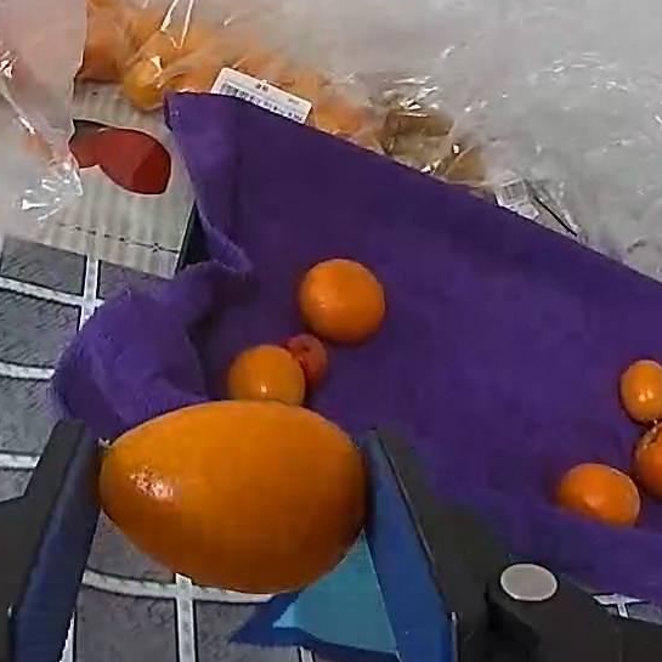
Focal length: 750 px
Tapping the purple towel at pixel <507, 337> on its left edge sends it which way, away from the centre or toward the centre of the image? -> away from the centre
If depth is the z coordinate along the optical axis, pointing away from the lens, is the depth of the rounder orange fruit at pixel <338, 298> higher than that of the oval orange fruit at pixel <243, 496>? -> yes
